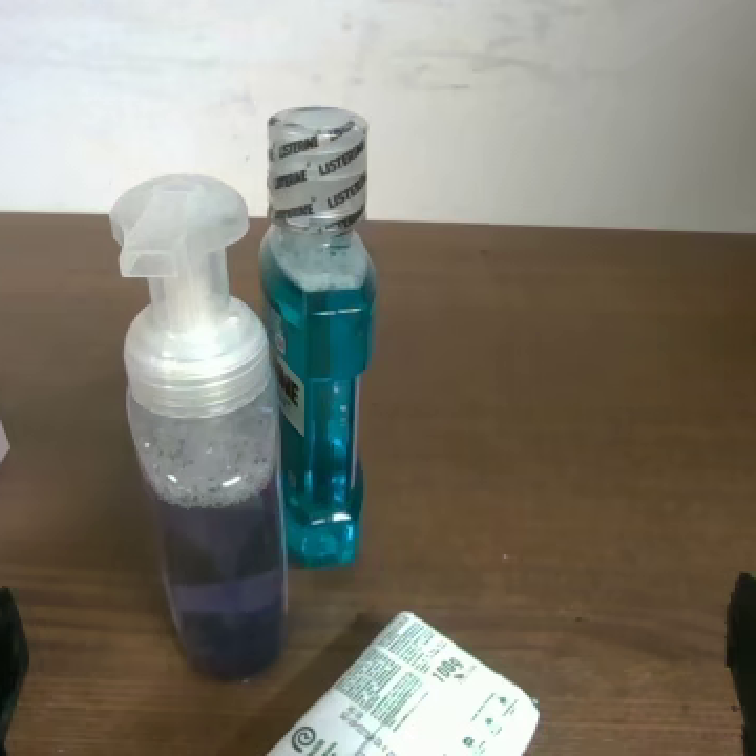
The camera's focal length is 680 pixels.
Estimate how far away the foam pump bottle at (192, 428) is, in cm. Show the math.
Actual span ≈ 4.1 cm
Edges: (133, 436), (277, 418)
Span in pixels = √((277 − 133)² + (436 − 418)²) = 145 px
Depth = focal length × actual span / span in pixels = 680 × 4.1 / 145 = 19.2 cm
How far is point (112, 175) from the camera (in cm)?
58.1
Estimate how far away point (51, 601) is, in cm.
27.0
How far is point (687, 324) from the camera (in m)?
0.47
